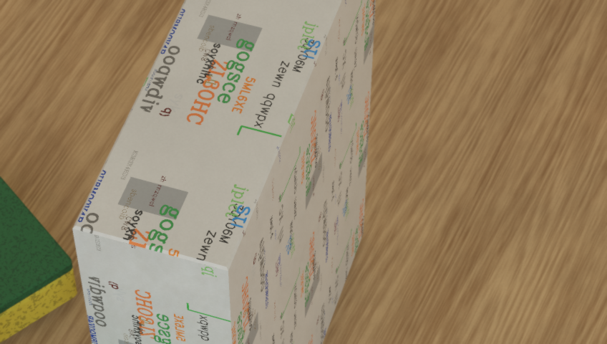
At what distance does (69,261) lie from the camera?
2.467 feet

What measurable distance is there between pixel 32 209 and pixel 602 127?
0.266 m

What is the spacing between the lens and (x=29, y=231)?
2.497 feet

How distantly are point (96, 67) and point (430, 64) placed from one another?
16.0 centimetres

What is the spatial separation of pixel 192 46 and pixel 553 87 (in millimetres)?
297

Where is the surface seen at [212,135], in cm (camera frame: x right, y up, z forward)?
(-2.9, 1.2, 57.0)

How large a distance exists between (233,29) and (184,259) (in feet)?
0.308

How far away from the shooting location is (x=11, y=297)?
2.430ft

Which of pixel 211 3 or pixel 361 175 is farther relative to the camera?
pixel 361 175

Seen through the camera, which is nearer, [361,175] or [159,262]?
[159,262]

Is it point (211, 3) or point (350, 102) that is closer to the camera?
point (211, 3)

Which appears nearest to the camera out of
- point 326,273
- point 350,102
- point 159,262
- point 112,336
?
point 159,262

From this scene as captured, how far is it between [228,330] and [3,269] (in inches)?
8.22

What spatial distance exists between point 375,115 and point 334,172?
0.521 feet

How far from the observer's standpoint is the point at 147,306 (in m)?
0.571

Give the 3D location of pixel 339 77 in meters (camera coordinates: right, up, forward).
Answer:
(0.013, 0.034, 0.639)

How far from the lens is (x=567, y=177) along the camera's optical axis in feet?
2.668

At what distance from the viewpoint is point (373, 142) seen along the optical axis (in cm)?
82.5

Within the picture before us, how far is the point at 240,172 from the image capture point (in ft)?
1.842

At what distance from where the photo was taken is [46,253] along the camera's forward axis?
75.4 centimetres

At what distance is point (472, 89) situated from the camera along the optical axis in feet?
2.770

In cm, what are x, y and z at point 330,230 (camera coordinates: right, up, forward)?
(1.1, -2.3, 70.4)

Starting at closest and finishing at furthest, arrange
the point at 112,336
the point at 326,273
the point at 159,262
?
the point at 159,262
the point at 112,336
the point at 326,273
